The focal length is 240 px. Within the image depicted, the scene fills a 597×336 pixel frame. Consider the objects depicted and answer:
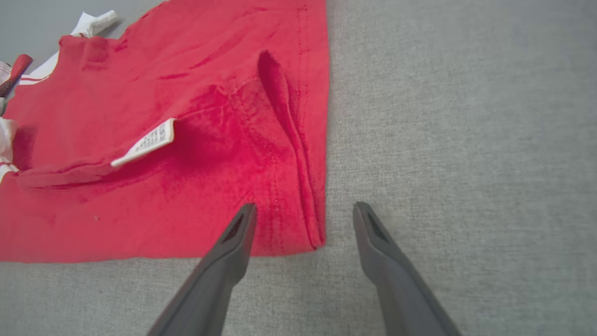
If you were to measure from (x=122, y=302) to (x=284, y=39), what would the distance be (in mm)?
178

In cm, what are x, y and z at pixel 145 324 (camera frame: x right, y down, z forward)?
(-7.9, 8.1, 12.1)

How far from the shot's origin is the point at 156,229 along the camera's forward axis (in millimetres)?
137

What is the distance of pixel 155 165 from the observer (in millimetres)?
141

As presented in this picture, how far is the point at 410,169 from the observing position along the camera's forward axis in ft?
0.338

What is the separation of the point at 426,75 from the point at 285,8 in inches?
3.85

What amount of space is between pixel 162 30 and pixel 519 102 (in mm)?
236

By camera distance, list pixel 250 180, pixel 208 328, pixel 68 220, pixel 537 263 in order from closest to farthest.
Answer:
pixel 208 328 < pixel 537 263 < pixel 250 180 < pixel 68 220

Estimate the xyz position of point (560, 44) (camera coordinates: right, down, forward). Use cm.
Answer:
(12.1, -5.7, 10.2)

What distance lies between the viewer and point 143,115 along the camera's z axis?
163 millimetres

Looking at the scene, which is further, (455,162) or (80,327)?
(80,327)

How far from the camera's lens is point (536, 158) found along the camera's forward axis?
3.54 inches

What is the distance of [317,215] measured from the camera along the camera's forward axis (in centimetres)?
10.9

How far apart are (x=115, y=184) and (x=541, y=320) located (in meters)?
0.215

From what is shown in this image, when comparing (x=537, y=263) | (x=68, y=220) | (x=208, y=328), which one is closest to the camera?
(x=208, y=328)

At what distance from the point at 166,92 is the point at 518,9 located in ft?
0.689

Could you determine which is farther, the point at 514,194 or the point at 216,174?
the point at 216,174

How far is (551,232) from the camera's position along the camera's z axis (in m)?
0.081

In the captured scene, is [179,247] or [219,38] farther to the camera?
[219,38]

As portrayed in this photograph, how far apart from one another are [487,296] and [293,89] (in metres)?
0.124

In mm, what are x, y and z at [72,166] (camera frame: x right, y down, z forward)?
(-146, -1, 150)

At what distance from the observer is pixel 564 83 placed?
0.095 meters

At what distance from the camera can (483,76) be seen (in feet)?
0.353
